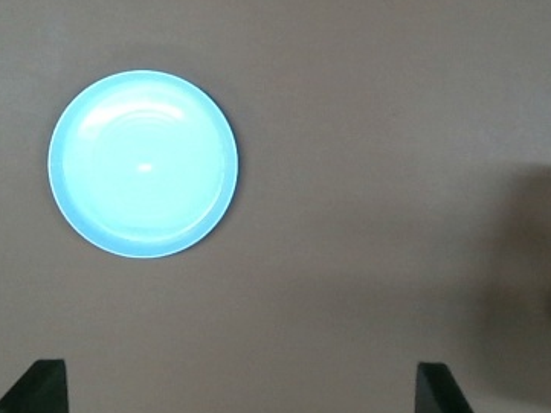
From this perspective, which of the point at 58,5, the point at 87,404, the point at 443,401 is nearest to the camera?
the point at 443,401

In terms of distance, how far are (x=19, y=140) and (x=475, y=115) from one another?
46.9cm

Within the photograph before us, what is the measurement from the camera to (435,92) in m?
0.610

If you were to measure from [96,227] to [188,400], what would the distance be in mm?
202

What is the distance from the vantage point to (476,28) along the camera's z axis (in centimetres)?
60.6

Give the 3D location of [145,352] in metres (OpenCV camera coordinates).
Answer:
(-0.133, 0.150, 0.617)

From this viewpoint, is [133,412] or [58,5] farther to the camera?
[133,412]

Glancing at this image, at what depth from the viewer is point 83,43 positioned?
584mm

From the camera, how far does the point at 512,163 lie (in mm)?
622

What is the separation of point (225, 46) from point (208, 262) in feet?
0.728

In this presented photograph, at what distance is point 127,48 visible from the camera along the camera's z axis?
0.587 meters

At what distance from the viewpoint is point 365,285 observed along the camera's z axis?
0.625m

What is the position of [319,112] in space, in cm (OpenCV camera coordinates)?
(4.6, -9.8, 60.5)

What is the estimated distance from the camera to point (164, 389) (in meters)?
0.622

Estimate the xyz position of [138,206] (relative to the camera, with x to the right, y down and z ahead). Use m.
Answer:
(-0.138, -0.001, 0.595)

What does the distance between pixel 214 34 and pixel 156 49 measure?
0.198 ft

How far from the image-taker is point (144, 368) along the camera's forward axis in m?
0.618

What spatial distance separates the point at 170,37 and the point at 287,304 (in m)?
0.299

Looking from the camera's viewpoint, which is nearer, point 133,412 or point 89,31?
point 89,31

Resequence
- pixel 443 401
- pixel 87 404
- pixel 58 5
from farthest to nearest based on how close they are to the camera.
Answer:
pixel 87 404 → pixel 58 5 → pixel 443 401

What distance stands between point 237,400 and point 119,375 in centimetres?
12.4

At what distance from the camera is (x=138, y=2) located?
0.583 m

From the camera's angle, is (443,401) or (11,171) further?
(11,171)
